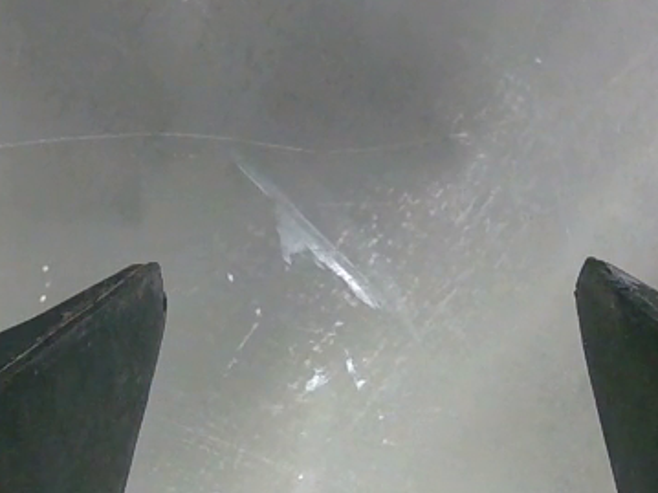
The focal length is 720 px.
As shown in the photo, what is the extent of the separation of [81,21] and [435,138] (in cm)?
8.4

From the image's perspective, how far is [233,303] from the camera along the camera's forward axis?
7.17 inches

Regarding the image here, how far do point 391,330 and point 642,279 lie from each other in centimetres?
7.5

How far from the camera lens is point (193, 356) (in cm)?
18.7

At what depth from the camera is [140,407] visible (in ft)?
0.459

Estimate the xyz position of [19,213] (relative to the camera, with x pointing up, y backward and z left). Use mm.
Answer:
(8, -162, 69)

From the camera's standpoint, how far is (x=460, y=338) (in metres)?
0.200

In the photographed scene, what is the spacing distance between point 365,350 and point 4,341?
10.8 centimetres

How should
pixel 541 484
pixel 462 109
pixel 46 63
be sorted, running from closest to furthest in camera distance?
pixel 46 63
pixel 462 109
pixel 541 484

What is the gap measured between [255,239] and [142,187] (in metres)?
0.029

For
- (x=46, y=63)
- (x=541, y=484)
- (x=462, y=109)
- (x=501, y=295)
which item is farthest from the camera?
(x=541, y=484)

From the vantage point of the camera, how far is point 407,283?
0.189m

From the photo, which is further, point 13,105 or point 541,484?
point 541,484

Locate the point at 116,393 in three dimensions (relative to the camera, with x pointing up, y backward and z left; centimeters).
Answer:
(-2.5, -12.7, 3.6)

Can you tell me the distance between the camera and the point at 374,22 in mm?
158

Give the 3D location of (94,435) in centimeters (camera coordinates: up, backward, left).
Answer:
(-3.0, -11.8, 3.7)

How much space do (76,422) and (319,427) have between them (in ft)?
0.335

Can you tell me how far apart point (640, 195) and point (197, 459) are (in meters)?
0.141

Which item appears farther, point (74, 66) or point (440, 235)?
point (440, 235)

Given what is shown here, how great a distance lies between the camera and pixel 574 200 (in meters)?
0.188

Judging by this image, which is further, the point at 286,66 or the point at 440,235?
the point at 440,235

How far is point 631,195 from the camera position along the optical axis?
19.1 cm

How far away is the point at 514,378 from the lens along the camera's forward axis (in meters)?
0.210
